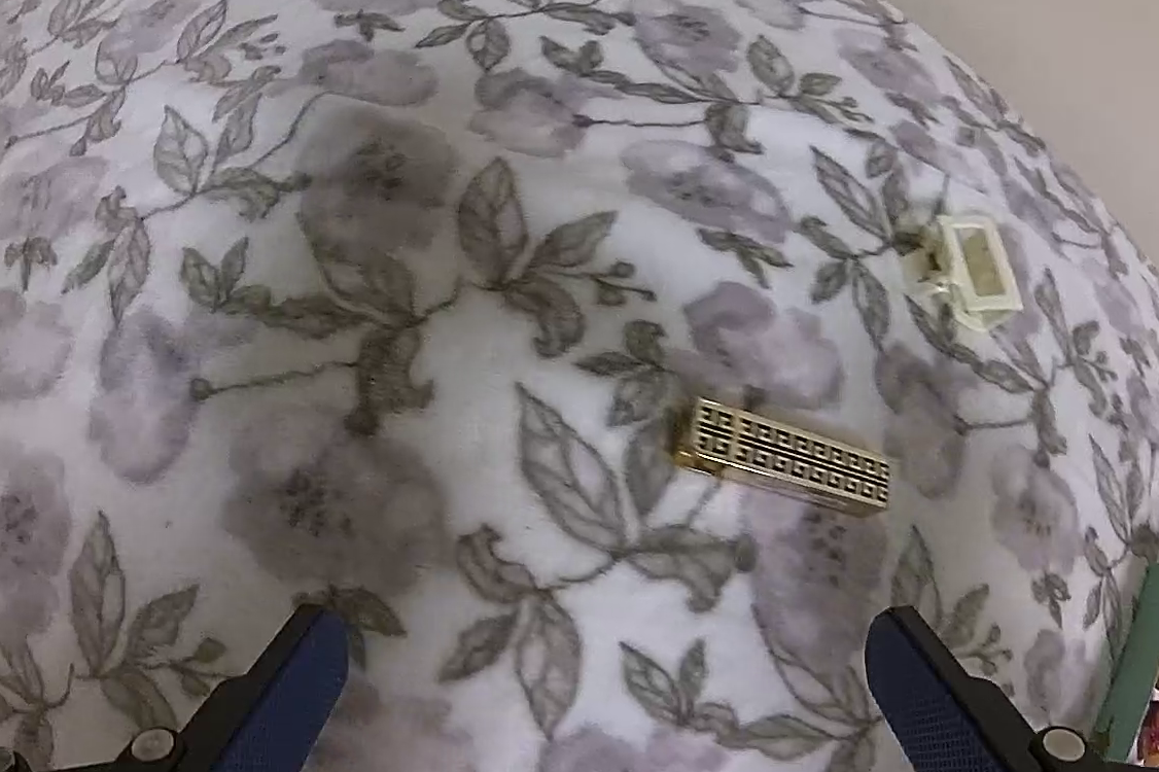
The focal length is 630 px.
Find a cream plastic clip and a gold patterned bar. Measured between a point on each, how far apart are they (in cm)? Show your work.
Cream plastic clip: pixel (968, 271), depth ≈ 25.1 cm
Gold patterned bar: pixel (782, 458), depth ≈ 20.6 cm
Gap in the image plane ≈ 13.7 cm
Depth gap = 25.1 - 20.6 = 4.5 cm
Total distance = √(gap in the image plane² + depth gap²) = √(13.7² + 4.5²) = 14.4 cm
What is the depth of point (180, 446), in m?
0.177
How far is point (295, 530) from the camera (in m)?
0.179
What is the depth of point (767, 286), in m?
0.242
